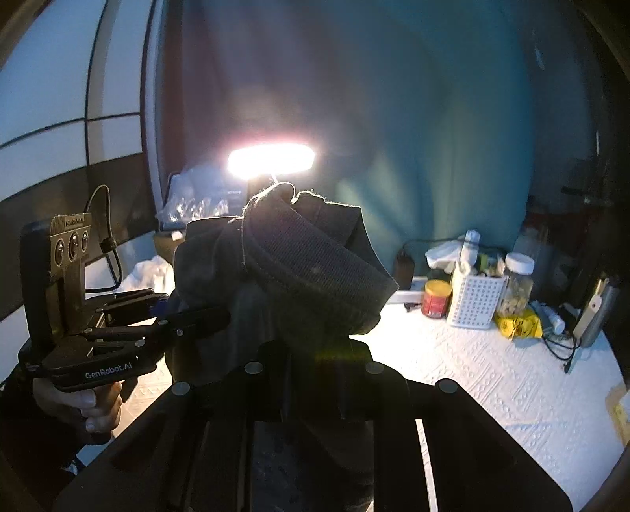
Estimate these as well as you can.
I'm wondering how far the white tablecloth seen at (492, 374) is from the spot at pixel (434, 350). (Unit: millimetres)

120 mm

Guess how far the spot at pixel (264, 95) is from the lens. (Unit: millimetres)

458 mm

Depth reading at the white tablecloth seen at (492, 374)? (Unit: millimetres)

277 mm

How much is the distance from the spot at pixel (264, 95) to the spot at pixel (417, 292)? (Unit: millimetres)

557 mm

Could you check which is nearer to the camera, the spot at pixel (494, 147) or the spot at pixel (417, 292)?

the spot at pixel (494, 147)

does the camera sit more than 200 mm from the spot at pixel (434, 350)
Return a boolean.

true

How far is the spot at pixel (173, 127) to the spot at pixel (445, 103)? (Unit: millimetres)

687 mm

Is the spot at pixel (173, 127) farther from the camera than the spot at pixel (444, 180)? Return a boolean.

true

